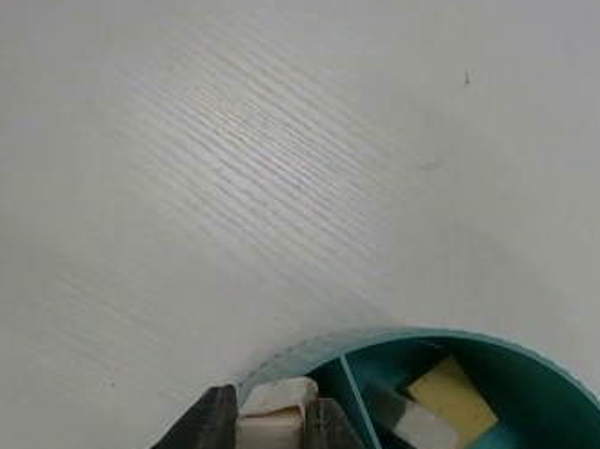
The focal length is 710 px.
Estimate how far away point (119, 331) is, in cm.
28.5
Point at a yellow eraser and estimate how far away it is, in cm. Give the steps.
Location: (442, 389)
Edge pixels: (427, 372), (479, 435)
Apparent span = √((479 − 427)² + (435 − 372)²) = 82 px
Actual span ≈ 3.1 cm
Distance from the camera = focal length × actual span ÷ apparent span = 710 × 3.1 ÷ 82 = 26.8 cm
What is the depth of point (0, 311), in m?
0.279
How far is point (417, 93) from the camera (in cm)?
30.1
